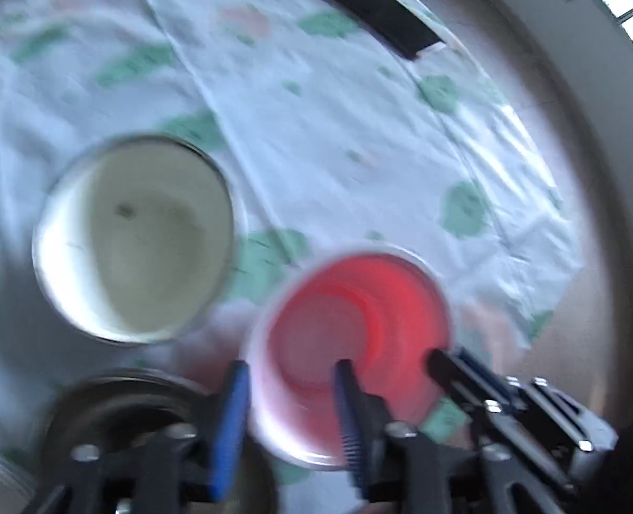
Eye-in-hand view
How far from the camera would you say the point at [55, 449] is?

9.3cm

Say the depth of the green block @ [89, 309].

I can't spot any green block.

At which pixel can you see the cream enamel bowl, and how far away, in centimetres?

[135, 240], 17.5cm

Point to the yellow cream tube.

This photo doesn't show any yellow cream tube.

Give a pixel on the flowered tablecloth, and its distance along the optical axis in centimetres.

[325, 139], 22.2cm

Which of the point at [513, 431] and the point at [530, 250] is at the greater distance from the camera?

the point at [530, 250]

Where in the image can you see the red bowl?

[354, 345]

